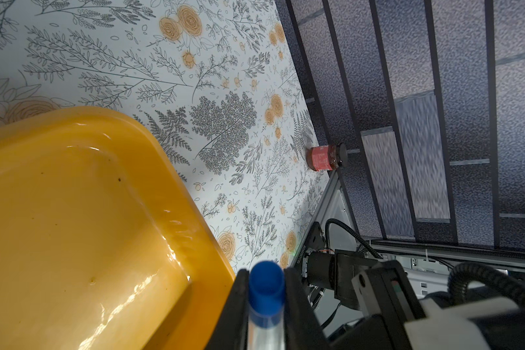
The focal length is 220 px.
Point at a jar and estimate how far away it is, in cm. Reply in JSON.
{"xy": [326, 156], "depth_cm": 50.2}
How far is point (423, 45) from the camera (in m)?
0.459
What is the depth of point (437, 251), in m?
0.637
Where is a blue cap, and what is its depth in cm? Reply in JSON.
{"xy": [267, 275], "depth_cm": 8.2}
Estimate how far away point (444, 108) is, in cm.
49.1
